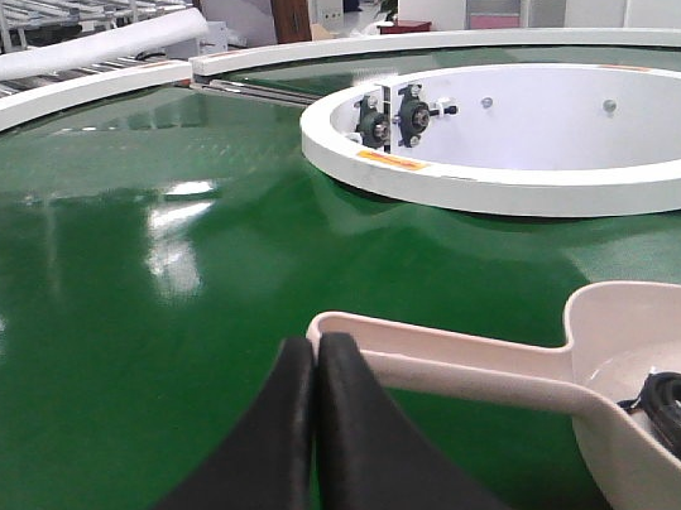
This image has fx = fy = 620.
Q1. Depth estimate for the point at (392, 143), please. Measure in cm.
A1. 104.6cm

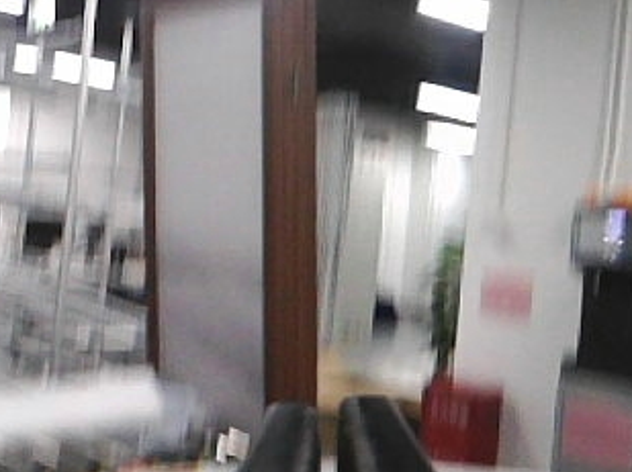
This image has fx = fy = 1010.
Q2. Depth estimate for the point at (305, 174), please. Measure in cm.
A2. 196.5cm

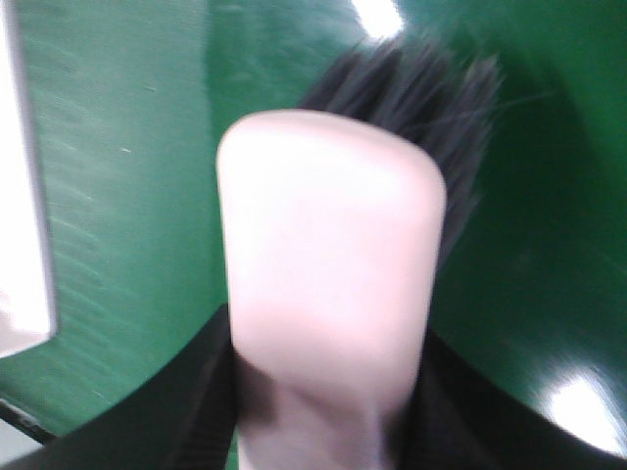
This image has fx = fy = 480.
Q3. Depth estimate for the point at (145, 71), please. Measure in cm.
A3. 17.1cm

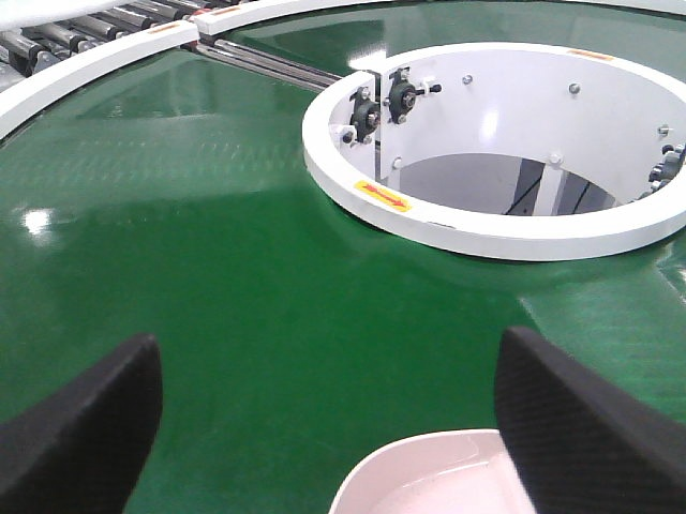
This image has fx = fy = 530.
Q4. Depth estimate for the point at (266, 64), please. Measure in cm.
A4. 111.1cm

